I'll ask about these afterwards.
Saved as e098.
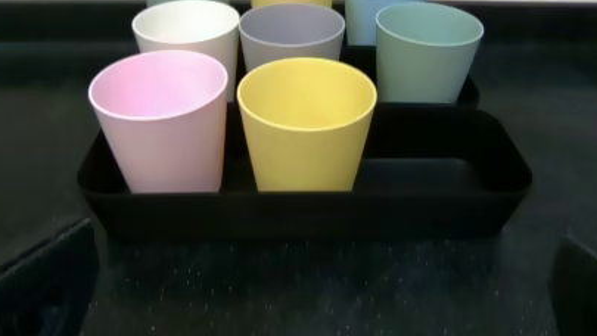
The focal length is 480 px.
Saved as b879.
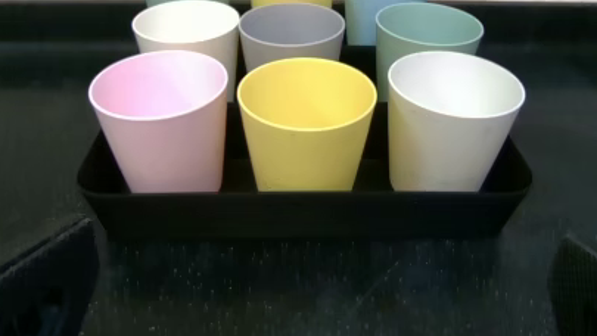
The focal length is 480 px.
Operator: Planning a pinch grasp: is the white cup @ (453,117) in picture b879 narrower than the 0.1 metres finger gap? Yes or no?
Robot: yes
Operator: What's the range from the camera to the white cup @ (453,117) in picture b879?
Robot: about 0.243 metres
